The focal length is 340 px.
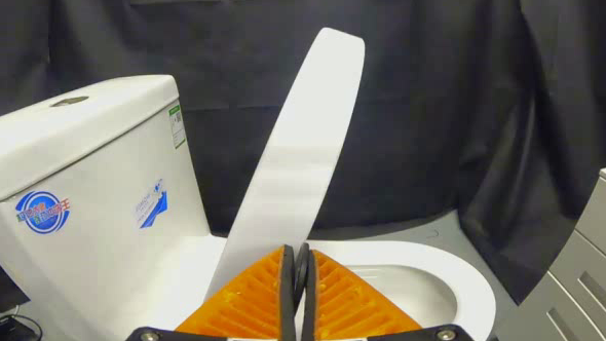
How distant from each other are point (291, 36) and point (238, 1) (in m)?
0.217

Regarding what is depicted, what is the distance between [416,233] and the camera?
1.333 meters

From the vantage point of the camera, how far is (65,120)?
22.1 centimetres

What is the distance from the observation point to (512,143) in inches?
40.46

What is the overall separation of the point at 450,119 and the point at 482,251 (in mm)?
599

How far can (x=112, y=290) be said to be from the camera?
287 millimetres

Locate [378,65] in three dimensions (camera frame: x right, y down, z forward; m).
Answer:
(0.247, -0.384, 1.017)

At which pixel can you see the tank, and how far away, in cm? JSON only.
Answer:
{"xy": [80, 189], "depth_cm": 24.5}

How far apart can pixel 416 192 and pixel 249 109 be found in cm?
72.4

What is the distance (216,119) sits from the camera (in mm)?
1043

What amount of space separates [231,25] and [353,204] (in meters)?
0.839

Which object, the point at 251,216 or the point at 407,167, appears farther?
the point at 407,167

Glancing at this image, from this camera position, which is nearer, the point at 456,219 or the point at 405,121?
the point at 405,121

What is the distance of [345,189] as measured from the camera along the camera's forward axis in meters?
1.203

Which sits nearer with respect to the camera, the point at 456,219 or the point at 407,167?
the point at 407,167

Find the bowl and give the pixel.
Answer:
[450,288]

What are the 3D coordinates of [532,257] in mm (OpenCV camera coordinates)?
(772, 387, 931)

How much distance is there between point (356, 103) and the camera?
1062 millimetres

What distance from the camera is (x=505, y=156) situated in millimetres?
1052
